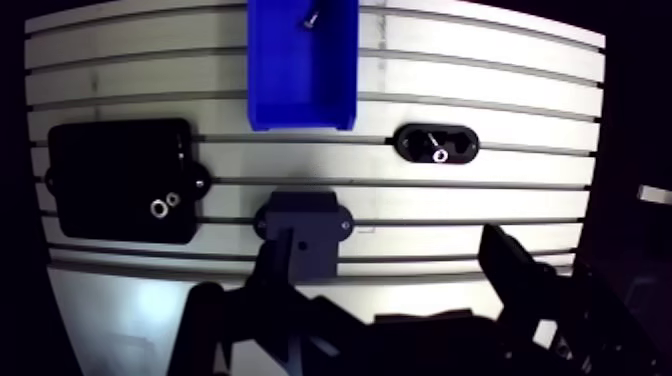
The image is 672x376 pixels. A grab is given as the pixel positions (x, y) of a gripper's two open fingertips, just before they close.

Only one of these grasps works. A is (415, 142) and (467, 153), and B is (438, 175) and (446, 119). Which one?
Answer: B

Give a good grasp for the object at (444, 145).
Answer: [[439, 176], [448, 115]]

